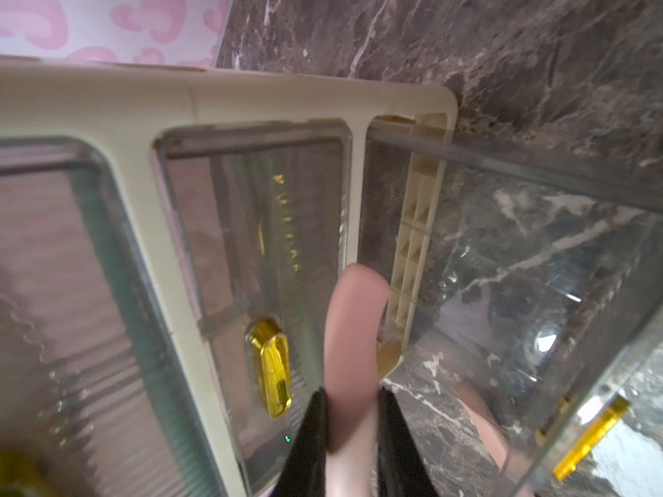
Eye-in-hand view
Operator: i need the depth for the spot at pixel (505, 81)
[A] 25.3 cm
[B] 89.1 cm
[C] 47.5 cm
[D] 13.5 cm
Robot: D
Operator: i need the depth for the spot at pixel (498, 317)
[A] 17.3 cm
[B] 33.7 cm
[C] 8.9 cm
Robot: A
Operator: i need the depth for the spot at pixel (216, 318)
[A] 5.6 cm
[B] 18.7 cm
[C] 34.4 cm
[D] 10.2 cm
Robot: D
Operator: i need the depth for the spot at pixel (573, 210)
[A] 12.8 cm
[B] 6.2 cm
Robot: A
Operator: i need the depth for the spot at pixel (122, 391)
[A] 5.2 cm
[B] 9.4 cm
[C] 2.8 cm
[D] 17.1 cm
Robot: B
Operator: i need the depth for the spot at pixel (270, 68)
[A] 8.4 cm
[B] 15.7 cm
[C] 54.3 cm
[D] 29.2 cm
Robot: D
